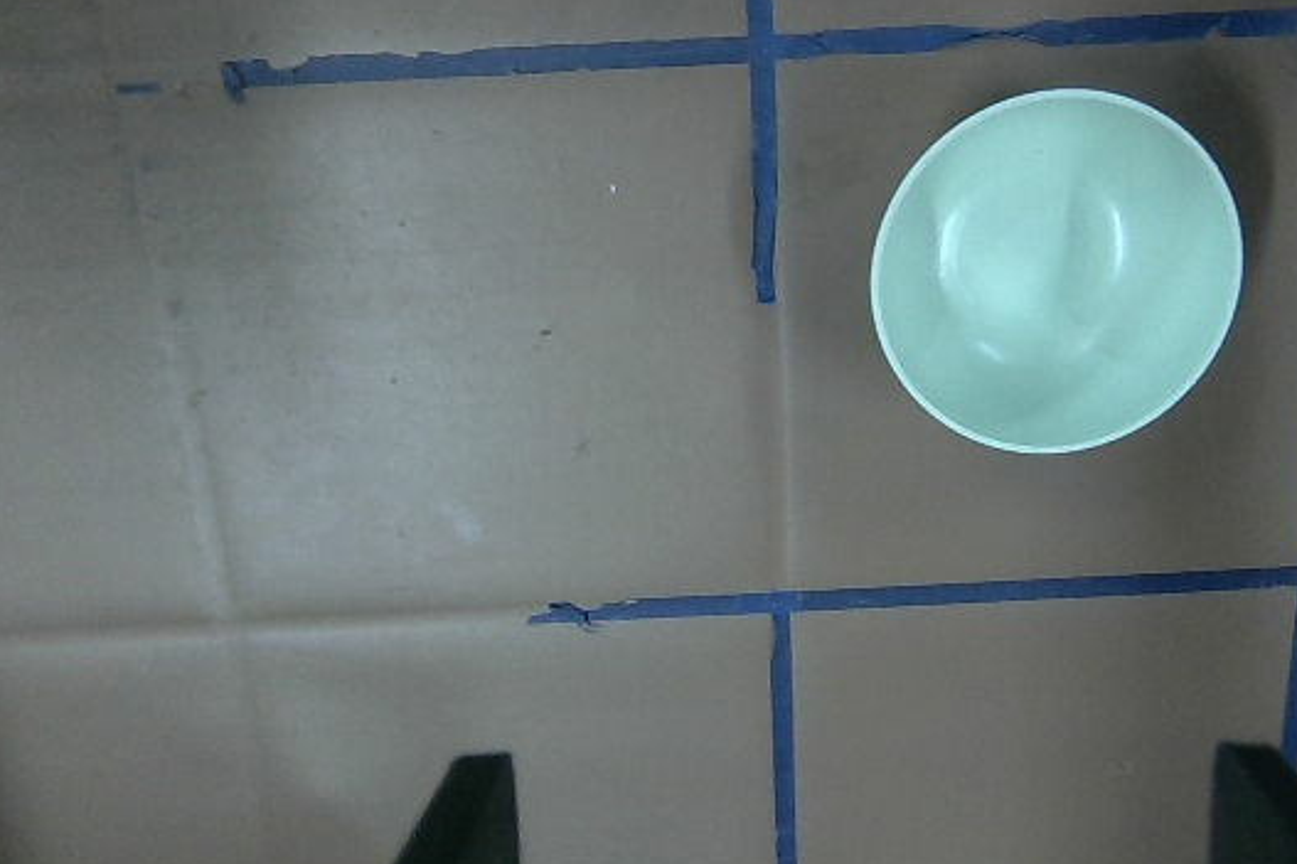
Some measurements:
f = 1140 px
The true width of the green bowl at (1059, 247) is 134 mm.
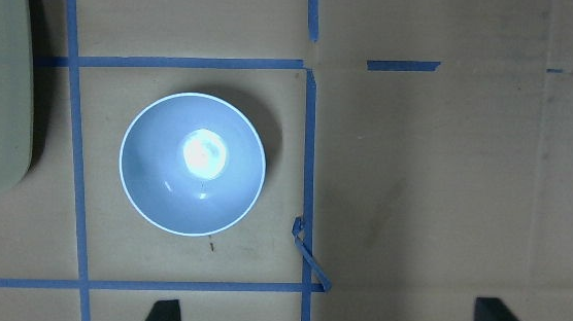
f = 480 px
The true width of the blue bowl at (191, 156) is 136 mm.
